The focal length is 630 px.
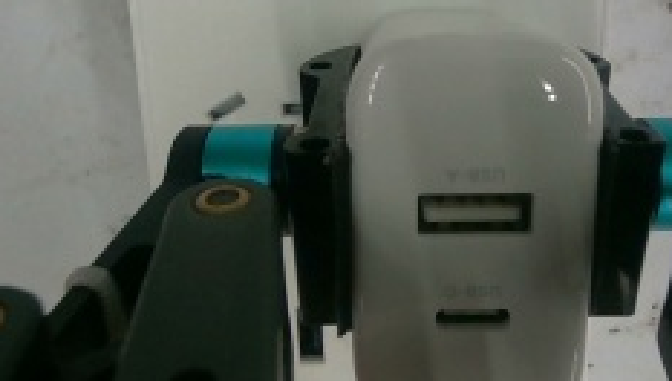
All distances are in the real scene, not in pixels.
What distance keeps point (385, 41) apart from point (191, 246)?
0.036 m

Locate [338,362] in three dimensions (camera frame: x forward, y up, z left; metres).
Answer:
(0.116, -0.030, -0.001)

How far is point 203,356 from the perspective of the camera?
5.7 centimetres

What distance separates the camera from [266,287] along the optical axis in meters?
0.065

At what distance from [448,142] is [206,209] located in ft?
0.107

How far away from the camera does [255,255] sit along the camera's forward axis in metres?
0.069

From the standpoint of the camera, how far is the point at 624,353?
0.514 ft

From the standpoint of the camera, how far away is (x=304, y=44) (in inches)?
4.34

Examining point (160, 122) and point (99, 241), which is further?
point (99, 241)

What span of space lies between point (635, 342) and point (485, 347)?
0.083 m

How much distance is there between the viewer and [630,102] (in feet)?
0.444

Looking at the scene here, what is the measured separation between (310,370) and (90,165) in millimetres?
76

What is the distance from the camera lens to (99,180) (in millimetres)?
156

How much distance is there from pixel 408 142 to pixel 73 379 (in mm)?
47

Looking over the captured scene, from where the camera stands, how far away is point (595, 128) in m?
0.082

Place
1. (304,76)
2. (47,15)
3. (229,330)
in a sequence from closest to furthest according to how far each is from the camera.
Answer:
1. (229,330)
2. (304,76)
3. (47,15)

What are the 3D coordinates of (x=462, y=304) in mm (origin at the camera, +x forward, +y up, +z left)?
(92, -17, -19)

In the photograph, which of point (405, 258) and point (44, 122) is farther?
point (44, 122)

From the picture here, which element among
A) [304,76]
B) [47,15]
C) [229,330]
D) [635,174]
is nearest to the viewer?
[229,330]

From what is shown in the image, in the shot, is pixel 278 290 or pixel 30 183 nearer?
pixel 278 290

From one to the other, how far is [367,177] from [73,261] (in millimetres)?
105

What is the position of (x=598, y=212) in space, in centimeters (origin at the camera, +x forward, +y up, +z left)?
(8.8, -0.3, -3.8)

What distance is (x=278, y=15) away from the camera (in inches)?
4.30
